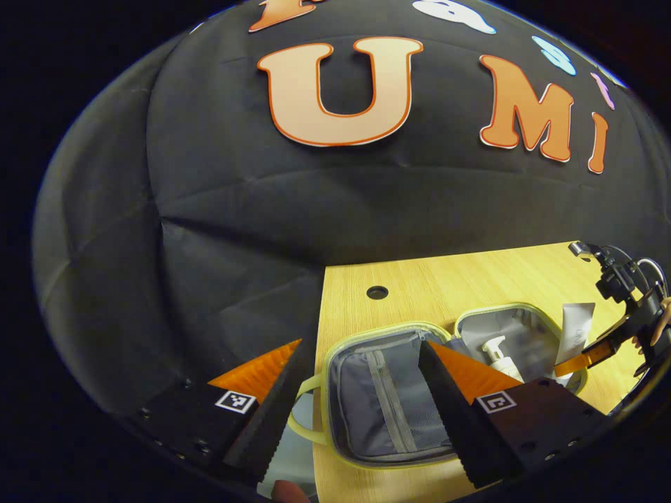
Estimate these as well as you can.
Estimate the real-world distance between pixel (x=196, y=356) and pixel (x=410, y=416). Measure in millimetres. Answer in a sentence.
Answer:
The 3D distance between pixel (x=196, y=356) and pixel (x=410, y=416) comes to 660 mm.
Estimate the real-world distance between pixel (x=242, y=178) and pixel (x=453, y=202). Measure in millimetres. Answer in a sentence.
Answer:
The 3D distance between pixel (x=242, y=178) and pixel (x=453, y=202) comes to 517 mm.
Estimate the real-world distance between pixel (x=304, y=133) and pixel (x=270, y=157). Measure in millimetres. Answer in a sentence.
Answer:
The 3D distance between pixel (x=304, y=133) and pixel (x=270, y=157) comes to 96 mm.
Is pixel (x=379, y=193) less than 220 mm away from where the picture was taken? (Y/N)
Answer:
N
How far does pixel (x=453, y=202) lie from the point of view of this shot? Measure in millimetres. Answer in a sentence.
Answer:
Seen from the camera, pixel (x=453, y=202) lies at a depth of 502 mm.
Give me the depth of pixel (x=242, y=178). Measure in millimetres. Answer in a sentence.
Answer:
From where the picture was taken, pixel (x=242, y=178) is about 458 mm away.
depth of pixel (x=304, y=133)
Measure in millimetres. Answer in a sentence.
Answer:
The depth of pixel (x=304, y=133) is 404 mm.
